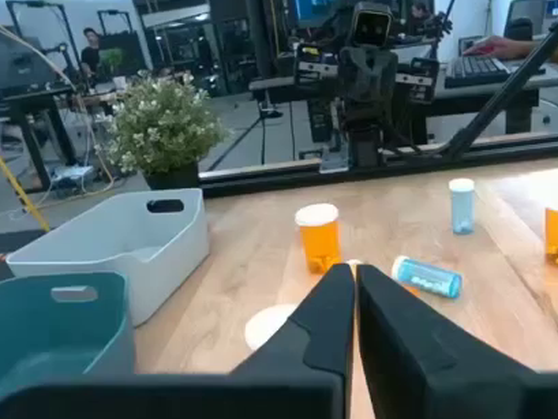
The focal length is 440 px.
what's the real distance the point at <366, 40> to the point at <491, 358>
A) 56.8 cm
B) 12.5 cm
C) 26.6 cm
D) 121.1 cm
A
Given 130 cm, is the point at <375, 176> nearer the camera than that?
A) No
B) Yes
B
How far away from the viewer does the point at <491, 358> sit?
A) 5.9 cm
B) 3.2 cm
A
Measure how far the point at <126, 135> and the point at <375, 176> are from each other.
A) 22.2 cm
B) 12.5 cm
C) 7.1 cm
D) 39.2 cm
D
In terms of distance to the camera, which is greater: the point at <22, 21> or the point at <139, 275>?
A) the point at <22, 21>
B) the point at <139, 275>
A
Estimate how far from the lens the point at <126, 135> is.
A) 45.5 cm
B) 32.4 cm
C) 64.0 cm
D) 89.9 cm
C
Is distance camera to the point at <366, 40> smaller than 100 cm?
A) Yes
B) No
A
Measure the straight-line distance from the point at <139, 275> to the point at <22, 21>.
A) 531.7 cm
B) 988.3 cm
A
